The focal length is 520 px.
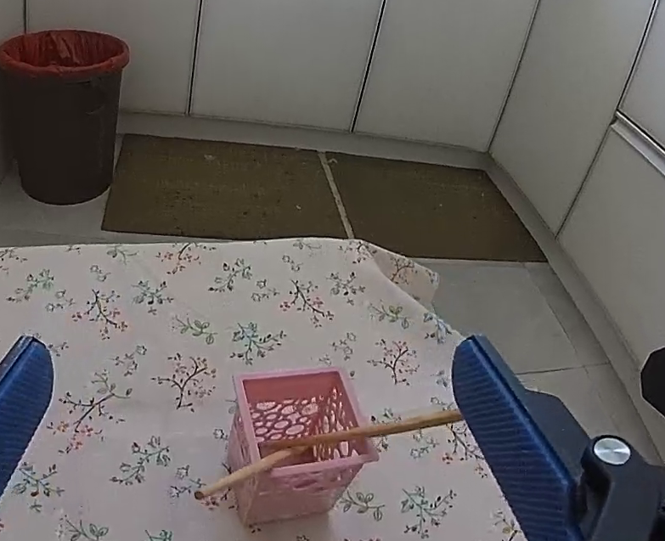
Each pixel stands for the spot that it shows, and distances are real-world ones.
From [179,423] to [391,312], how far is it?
25.3cm

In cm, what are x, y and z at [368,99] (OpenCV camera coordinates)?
(9.4, -41.2, 123.2)

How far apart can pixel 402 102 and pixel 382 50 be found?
0.502 ft

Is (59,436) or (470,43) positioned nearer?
(59,436)

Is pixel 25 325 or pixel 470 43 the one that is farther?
pixel 470 43

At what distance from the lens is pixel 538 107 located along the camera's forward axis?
1.168 metres

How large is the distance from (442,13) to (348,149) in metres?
0.426

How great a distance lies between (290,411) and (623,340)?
2.669 feet

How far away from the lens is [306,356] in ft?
1.612

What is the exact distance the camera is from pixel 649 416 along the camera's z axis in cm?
85.2

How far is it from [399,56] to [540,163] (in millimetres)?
424

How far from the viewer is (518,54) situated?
120.5 cm

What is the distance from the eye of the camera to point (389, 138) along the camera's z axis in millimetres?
1330

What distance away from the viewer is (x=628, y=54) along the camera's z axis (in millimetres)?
859

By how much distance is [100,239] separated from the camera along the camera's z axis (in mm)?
909

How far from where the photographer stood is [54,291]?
18.07 inches

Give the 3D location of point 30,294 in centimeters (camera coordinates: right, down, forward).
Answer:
(-29.0, 3.0, 44.8)

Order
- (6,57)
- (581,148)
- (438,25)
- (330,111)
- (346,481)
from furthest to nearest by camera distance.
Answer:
(330,111) > (438,25) > (581,148) > (6,57) > (346,481)

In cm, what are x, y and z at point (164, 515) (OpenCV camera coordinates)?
(-11.5, 18.3, 34.0)

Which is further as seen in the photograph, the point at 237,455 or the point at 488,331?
the point at 488,331

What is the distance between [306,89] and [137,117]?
413 millimetres

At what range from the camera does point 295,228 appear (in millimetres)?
1076

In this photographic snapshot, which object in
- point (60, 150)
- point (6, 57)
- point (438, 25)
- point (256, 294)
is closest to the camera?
point (256, 294)
